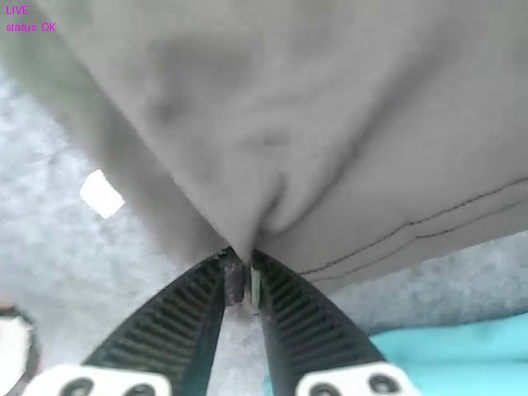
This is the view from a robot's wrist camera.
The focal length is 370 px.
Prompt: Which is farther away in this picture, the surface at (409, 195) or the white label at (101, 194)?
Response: white label at (101, 194)

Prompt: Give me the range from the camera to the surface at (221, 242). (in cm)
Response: 15.3

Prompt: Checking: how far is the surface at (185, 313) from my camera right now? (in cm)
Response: 9.7

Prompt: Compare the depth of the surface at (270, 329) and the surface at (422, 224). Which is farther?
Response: surface at (422, 224)

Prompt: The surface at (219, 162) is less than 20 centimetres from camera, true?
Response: yes

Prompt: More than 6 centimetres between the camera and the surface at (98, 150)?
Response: yes

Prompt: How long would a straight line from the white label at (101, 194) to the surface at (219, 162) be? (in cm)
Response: 5.6

